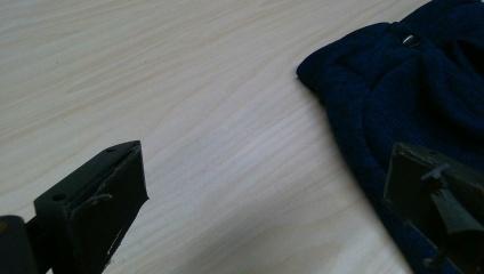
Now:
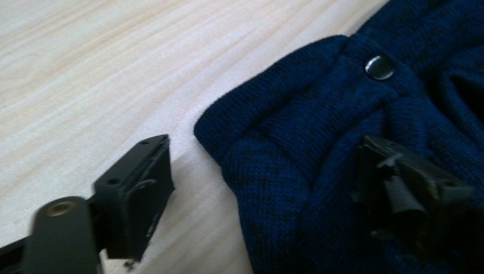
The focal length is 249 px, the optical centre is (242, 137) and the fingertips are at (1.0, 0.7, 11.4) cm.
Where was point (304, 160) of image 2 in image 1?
[367, 74]
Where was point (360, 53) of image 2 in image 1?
[398, 31]
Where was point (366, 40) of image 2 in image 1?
[403, 25]
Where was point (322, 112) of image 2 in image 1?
[376, 55]
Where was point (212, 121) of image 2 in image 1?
[312, 60]
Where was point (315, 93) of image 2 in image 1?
[372, 47]
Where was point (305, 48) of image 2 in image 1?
[365, 28]
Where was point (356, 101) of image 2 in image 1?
[397, 52]
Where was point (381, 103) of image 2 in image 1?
[412, 55]
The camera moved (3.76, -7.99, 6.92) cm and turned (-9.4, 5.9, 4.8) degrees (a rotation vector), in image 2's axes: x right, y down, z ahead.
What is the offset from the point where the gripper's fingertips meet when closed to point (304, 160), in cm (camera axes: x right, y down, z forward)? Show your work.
Match in image 1: (367, 74)
Lens distortion: small
Without the rotation = (367, 74) rotated by (9.4, -5.9, -4.8) degrees = (335, 23)
Shift in y = 23 - 160 = -137 px
Pixels from centre = 23 - 137 = -114 px
Depth = (focal length · move down - pixels from centre · move ahead) / shift = (249 · (-7.99) - (-114) · 6.92) / (-137) = (-1989.51 - (-788.88)) / (-137) = -1200.63 / (-137) = 8.8 cm
Right of the camera = (x - centre x) · depth / focal length = (304 - 242) · 8.8 / 249 = 2.2 cm
Down from the camera = (y - centre y) · depth / focal length = (160 - 137) · 8.8 / 249 = 0.8 cm
Offset = (right, down, depth) - fingertips = (2.2, 0.8, 8.8) - (1.0, 0.7, 11.4) = (1.2, 0.1, -2.6) cm
Between the fingers? yes
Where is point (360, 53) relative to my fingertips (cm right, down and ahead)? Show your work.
Match in image 1: (398, 31)
Lens distortion: small
Without the rotation = (398, 31) rotated by (9.4, -5.9, -4.8) degrees = (365, -26)
Shift in y = -26 - 53 = -79 px
Pixels from centre = -26 - 137 = -163 px
Depth = (focal length · move down - pixels from centre · move ahead) / shift = (249 · (-7.99) - (-163) · 6.92) / (-79) = (-1989.51 - (-1127.96)) / (-79) = -861.55 / (-79) = 10.9 cm
Right of the camera = (x - centre x) · depth / focal length = (360 - 242) · 10.9 / 249 = 5.2 cm
Down from the camera = (y - centre y) · depth / focal length = (53 - 137) · 10.9 / 249 = -3.7 cm
Offset = (right, down, depth) - fingertips = (5.2, -3.7, 10.9) - (1.0, 0.7, 11.4) = (4.2, -4.4, -0.5) cm
Between the fingers? no
